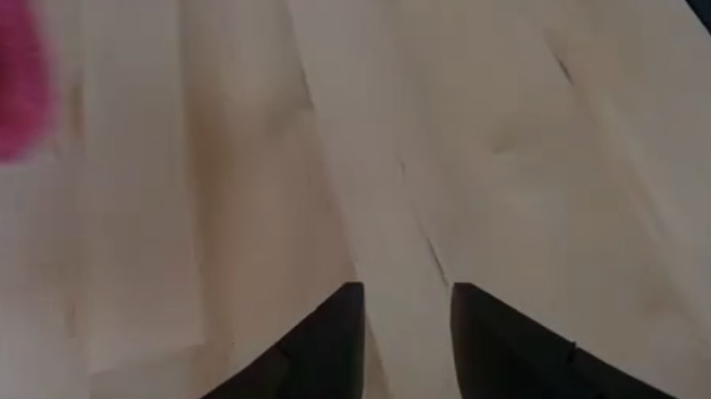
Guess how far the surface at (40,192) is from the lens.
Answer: 19.5 centimetres.
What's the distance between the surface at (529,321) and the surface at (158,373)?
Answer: 12.2 centimetres.
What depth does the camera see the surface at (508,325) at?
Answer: 8.0 centimetres.
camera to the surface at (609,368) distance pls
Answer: 6.7 centimetres.
